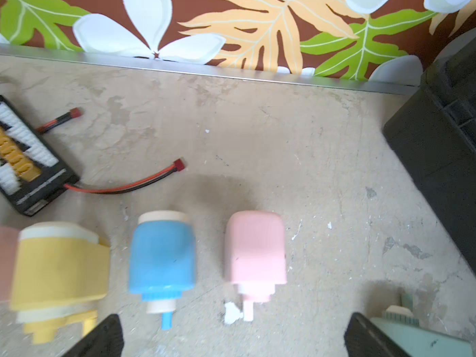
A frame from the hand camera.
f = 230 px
the blue sharpener at pixel 162,260 depth value:
19 cm
the pink sharpener at pixel 255,256 offset from the gripper tips along pointing direction:
10 cm
sideways offset of the blue sharpener at pixel 162,260 from fingertips:
6 cm left
